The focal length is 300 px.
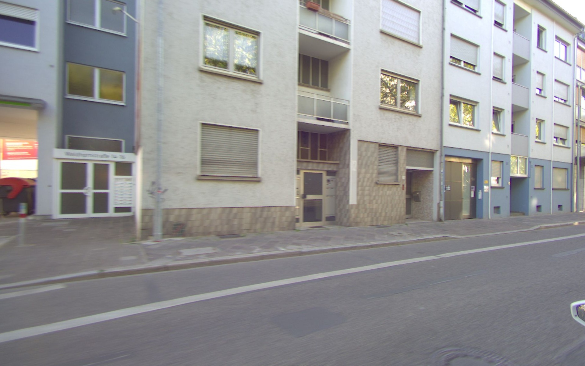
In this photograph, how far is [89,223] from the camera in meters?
9.46

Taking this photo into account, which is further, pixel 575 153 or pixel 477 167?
pixel 575 153

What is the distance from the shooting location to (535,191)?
1872 cm

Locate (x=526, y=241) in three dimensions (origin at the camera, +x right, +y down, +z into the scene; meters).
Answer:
(7.09, 1.64, 9.19)

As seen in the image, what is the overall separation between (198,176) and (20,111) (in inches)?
326

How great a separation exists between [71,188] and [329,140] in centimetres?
981

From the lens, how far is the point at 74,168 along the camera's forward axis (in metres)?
11.1

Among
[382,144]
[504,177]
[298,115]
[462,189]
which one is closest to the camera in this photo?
[298,115]

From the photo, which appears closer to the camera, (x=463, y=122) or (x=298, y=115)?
(x=298, y=115)

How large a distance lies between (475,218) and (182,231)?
530 inches

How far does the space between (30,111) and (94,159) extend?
2.69 m

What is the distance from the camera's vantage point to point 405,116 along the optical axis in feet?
41.6

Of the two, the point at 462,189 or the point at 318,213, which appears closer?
the point at 318,213

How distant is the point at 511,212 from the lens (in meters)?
17.7

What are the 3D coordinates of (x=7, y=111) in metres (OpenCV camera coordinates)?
(-10.54, -2.60, 10.99)

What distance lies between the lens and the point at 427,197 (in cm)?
1397

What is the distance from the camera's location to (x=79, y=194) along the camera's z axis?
11.2 m

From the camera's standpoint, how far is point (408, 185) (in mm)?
14734

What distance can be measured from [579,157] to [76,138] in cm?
3118

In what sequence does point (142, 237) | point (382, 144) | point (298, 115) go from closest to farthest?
point (142, 237)
point (298, 115)
point (382, 144)

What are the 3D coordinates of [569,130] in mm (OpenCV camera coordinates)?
(19392, -3691, 21202)

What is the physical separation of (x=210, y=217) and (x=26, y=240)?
4.24 meters

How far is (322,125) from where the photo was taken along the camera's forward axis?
35.9 feet
